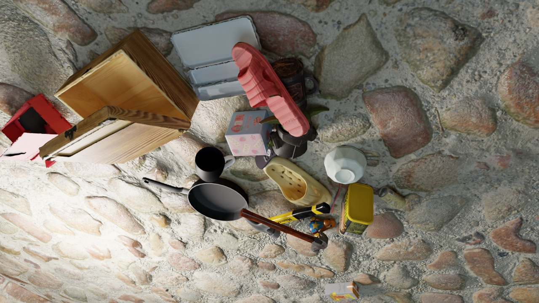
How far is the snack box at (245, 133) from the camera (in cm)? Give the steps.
Endpoints: (226, 130), (271, 130)
Real size ≈ 11.8 cm
Size in pixels = 271 − 226 = 45 px
Focal length ≈ 390 px
Distance from the camera = focal length × real size / size in pixels = 390 × 11.8 / 45 = 102.3 cm
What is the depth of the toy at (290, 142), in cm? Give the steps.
Endpoints: (261, 122), (326, 107)
Real size ≈ 17.0 cm
Size in pixels = √((326 − 261)² + (122 − 107)²) = 67 px
Distance from the camera = focal length × real size / size in pixels = 390 × 17.0 / 67 = 99.0 cm
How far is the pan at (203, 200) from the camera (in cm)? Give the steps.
Endpoints: (144, 182), (246, 193)
Real size ≈ 33.9 cm
Size in pixels = √((246 − 144)² + (193 − 182)²) = 103 px
Distance from the camera = focal length × real size / size in pixels = 390 × 33.9 / 103 = 128.4 cm
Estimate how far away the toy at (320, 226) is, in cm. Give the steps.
Endpoints: (308, 225), (335, 225)
Real size ≈ 9.0 cm
Size in pixels = 335 − 308 = 27 px
Distance from the camera = focal length × real size / size in pixels = 390 × 9.0 / 27 = 130.0 cm
